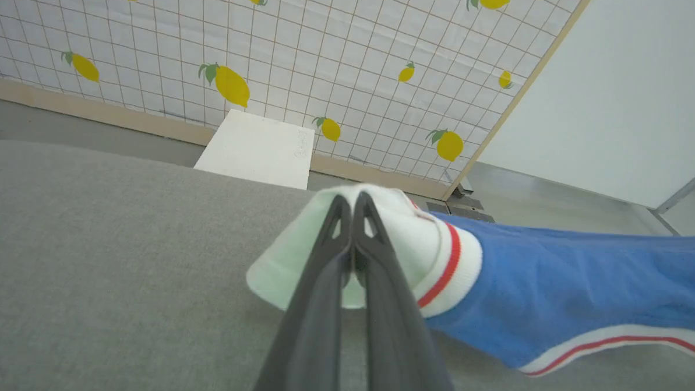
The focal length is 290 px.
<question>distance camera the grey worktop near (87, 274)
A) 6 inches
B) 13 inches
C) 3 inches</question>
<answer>A) 6 inches</answer>
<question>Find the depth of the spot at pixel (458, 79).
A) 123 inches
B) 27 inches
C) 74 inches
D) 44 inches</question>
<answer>B) 27 inches</answer>
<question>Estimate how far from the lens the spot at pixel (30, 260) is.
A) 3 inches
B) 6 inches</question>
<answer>B) 6 inches</answer>
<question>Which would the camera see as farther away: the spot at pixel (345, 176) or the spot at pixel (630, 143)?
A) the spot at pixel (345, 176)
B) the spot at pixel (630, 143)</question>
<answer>B) the spot at pixel (630, 143)</answer>
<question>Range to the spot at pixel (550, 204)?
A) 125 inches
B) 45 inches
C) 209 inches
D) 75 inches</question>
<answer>B) 45 inches</answer>
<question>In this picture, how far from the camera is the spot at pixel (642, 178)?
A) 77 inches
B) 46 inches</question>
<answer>B) 46 inches</answer>
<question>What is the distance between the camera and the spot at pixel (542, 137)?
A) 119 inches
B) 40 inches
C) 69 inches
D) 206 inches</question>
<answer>B) 40 inches</answer>
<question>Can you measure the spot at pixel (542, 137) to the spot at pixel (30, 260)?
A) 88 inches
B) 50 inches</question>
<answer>B) 50 inches</answer>
